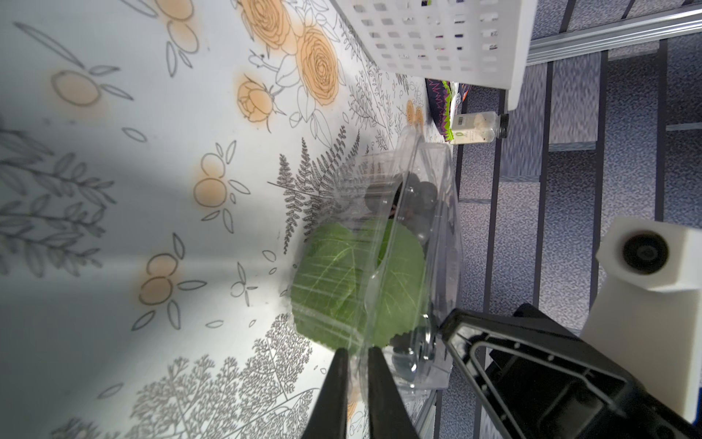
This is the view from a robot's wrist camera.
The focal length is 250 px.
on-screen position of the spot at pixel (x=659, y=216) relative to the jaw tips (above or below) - Above.
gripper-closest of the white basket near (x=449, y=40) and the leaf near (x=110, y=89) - The leaf.
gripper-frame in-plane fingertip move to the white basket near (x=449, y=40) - Right by 0.054 m, then up by 0.109 m.
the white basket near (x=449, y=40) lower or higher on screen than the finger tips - Higher.
